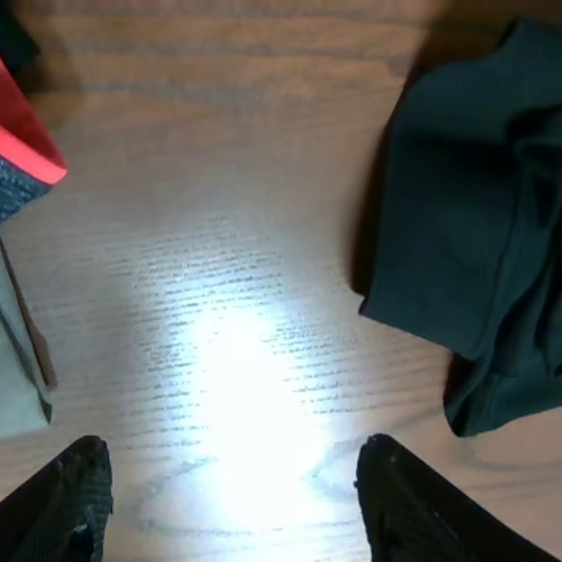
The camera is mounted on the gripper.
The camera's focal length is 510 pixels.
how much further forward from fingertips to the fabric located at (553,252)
around 15cm
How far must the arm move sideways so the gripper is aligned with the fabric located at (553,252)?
right 15cm
